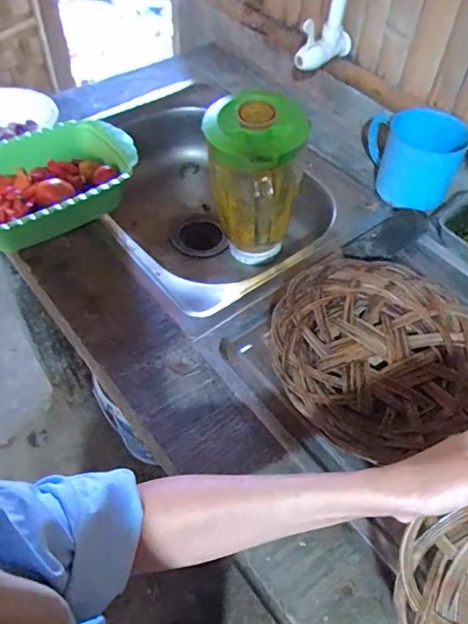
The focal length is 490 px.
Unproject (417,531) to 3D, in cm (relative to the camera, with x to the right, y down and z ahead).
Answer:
(13.5, 16.2, 36.4)

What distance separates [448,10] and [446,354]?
473 mm

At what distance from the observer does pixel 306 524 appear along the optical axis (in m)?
0.360

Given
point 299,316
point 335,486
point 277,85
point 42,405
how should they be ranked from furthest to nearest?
point 42,405 → point 277,85 → point 299,316 → point 335,486

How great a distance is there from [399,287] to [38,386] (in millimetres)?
1313

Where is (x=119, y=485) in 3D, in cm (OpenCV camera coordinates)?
(-8.3, 12.6, 35.9)

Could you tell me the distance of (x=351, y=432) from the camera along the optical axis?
0.479 metres

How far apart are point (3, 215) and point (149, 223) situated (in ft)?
0.905

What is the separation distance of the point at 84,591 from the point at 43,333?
3.093ft

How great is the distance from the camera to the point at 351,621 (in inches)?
16.86

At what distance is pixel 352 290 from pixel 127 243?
0.317 meters

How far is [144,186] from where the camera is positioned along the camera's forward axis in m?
0.943

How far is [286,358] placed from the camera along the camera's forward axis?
518 millimetres

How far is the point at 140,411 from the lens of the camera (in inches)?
21.52

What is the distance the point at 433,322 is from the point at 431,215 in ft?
0.841

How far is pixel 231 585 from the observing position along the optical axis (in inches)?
48.03

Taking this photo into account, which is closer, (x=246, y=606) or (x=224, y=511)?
(x=224, y=511)

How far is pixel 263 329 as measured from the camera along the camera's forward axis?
0.623 metres

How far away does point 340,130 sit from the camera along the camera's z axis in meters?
0.884

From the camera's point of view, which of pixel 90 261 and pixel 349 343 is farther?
pixel 90 261

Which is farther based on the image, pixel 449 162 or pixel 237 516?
pixel 449 162

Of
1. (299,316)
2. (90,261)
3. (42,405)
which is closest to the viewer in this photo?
(299,316)

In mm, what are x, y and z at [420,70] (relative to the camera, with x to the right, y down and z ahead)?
(280, -363, 743)
